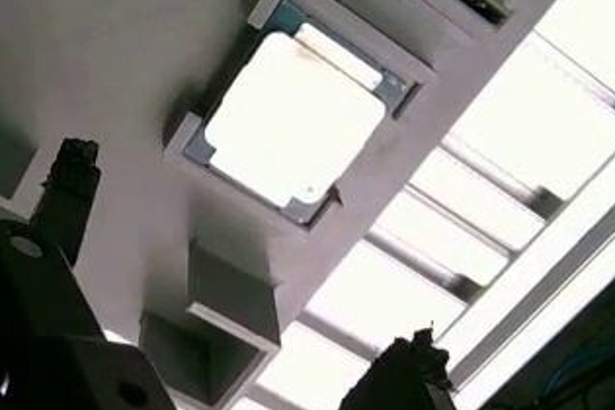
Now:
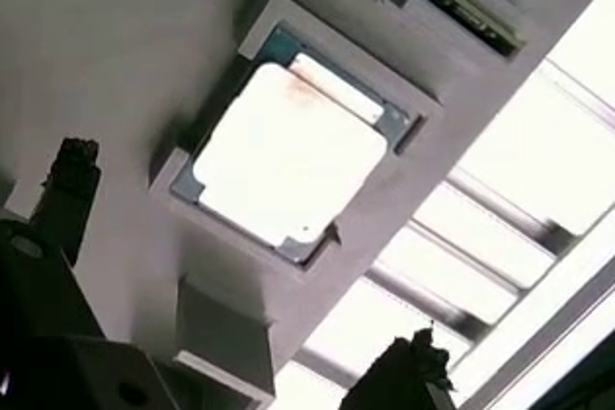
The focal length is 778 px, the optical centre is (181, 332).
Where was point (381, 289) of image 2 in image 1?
[380, 252]
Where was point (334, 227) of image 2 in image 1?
[336, 189]
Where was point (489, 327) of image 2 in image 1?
[482, 288]
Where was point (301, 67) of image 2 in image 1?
[306, 36]
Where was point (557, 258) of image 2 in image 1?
[546, 222]
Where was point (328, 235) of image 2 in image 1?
[331, 196]
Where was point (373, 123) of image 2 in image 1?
[373, 90]
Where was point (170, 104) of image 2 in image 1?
[183, 73]
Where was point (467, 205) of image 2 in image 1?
[461, 171]
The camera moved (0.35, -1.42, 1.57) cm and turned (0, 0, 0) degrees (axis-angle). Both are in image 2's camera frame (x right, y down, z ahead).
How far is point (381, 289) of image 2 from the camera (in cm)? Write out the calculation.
In image 1: (380, 252)
Lens distortion: small
With the camera's turn undone = (380, 252) rotated by (0, 0, 0) degrees = (380, 252)
Parallax in y = 252 − 289 = -37 px
Pixels from centre = 252 − 332 = -80 px
Depth = (focal length × move down − pixels from centre × move ahead) / parallax = (778 × (-1.42) − (-80) × 1.57) / (-37) = (-1104.76 − (-125.6)) / (-37) = -979.16 / (-37) = 26.5 cm
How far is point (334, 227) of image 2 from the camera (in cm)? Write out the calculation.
In image 1: (336, 189)
Lens distortion: small
With the camera's turn undone = (336, 189) rotated by (0, 0, 0) degrees = (336, 189)
Parallax in y = 189 − 227 = -38 px
Pixels from centre = 189 − 332 = -143 px
Depth = (focal length × move down − pixels from centre × move ahead) / parallax = (778 × (-1.42) − (-143) × 1.57) / (-38) = (-1104.76 − (-224.51)) / (-38) = -880.25 / (-38) = 23.2 cm
